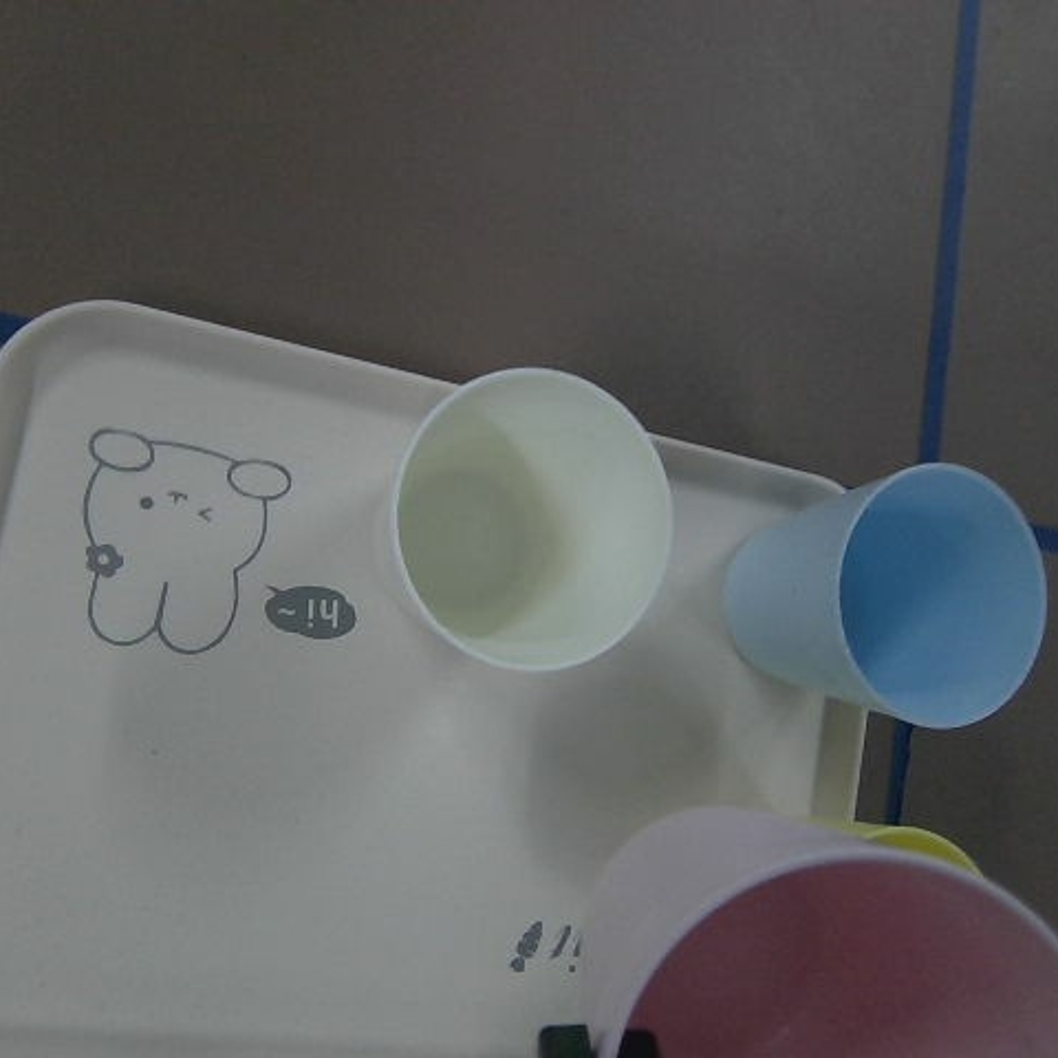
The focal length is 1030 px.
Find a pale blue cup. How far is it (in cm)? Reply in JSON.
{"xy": [893, 596], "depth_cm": 36.0}
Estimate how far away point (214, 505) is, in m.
0.32
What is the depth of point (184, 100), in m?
0.32
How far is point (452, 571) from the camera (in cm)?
33.7
